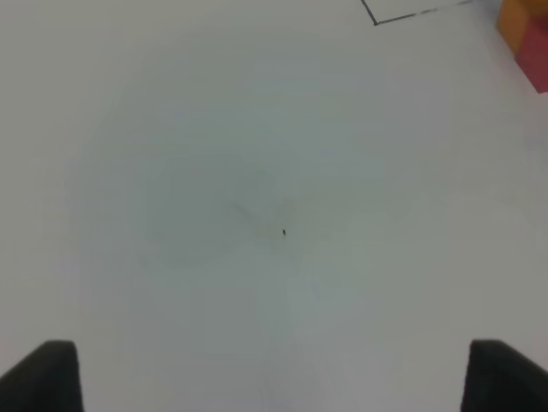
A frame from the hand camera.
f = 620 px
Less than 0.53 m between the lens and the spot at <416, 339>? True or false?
true

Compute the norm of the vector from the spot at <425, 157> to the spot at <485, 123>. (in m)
0.057

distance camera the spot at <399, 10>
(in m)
0.545

